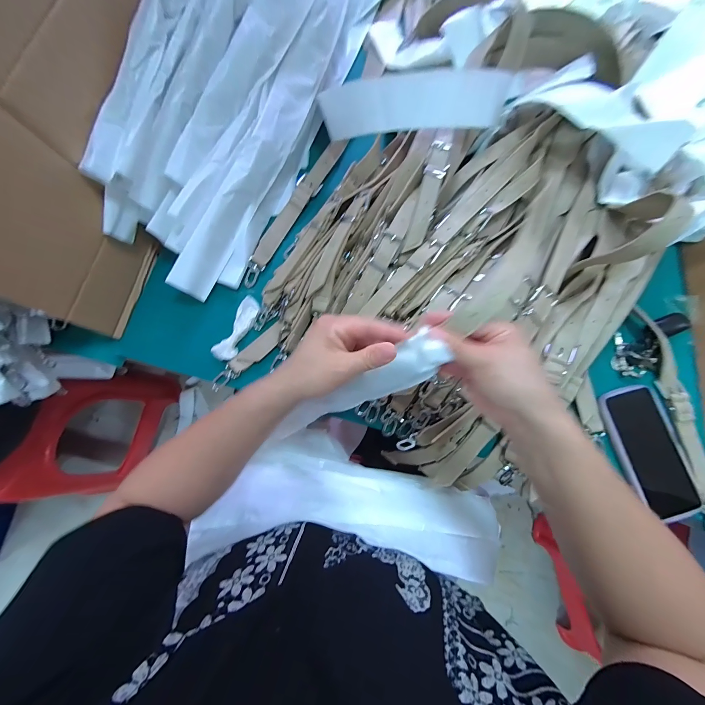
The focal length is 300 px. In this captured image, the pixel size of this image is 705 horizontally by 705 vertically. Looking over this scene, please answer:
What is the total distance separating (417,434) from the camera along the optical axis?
399mm

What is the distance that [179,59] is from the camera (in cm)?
36.3

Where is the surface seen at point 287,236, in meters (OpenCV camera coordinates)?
(-0.104, -0.185, 0.476)

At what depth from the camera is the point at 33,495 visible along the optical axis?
31.02 inches

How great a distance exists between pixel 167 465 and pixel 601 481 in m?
0.370

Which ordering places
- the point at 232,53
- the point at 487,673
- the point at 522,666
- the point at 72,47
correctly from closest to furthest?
1. the point at 487,673
2. the point at 522,666
3. the point at 72,47
4. the point at 232,53

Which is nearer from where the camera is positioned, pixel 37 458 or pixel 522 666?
pixel 522 666

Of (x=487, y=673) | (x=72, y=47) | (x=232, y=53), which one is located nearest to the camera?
(x=487, y=673)

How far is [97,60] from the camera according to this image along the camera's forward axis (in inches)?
13.52

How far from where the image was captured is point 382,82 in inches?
15.31

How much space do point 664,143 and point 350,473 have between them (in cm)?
62.5

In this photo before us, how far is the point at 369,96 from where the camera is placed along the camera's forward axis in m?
0.404

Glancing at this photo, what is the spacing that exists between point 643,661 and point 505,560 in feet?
3.496

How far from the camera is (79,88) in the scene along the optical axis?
13.17 inches

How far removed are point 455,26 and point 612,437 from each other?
662 mm

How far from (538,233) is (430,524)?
17.27 inches

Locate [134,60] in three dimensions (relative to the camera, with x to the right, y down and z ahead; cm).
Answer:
(-25.0, -33.4, 34.3)

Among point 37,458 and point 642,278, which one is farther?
point 37,458

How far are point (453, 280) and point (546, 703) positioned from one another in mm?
392

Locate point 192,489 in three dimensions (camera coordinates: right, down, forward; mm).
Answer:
(-155, 132, 289)

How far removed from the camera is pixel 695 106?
1.539 feet

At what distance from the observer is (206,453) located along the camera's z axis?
0.944 ft

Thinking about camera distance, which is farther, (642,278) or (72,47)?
(642,278)
